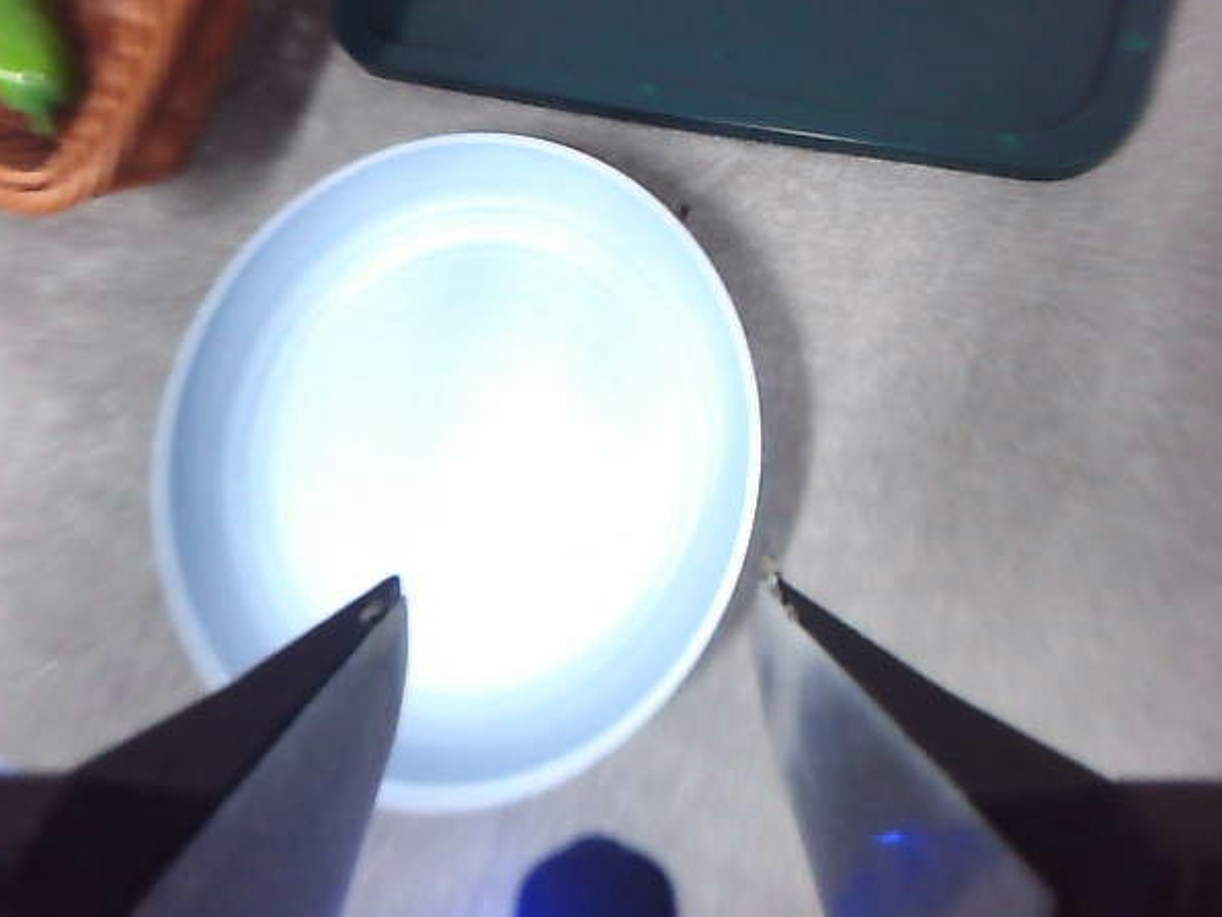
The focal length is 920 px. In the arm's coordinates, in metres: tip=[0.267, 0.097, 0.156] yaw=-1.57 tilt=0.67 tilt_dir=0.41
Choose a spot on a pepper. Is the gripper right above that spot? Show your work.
Pepper: pixel (25, 46)
Spot straight below the gripper: (714, 622)
Gap right in the picture ≈ -0.245 m
Gap up in the picture ≈ 0.206 m
Picture right, in the arm's axes = (cos(yaw), sin(yaw)) = (cos(-1.57), sin(-1.57)) = (0.001, -1.000)
Picture up, in the arm's axes = (-sin(yaw), cos(yaw)) = (1.000, 0.001)
Move = gap right × picture right + gap up × picture up = -0.245 × (0.001, -1.000) + 0.206 × (1.000, 0.001) = (0.206, 0.245) m
Goal = tip + move = (0.267, 0.097) + (0.206, 0.245) = (0.473, 0.342) m
Distance to move = √(0.206² + 0.245²) = 0.320 m
Lined up (within 0.02 m)? 0.320 ≥ 0.02, so no
